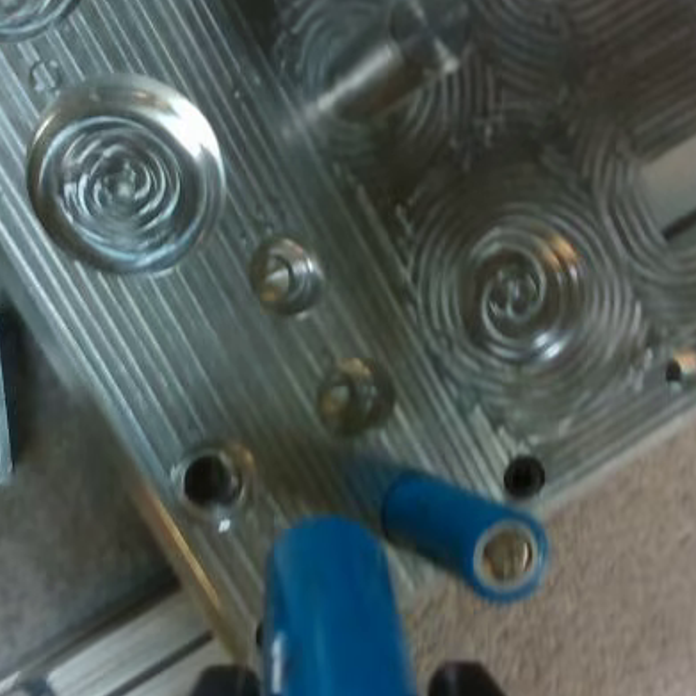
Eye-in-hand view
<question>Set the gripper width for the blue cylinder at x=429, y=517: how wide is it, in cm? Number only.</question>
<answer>1.5</answer>
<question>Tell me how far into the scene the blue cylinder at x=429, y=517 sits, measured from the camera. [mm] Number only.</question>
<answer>223</answer>
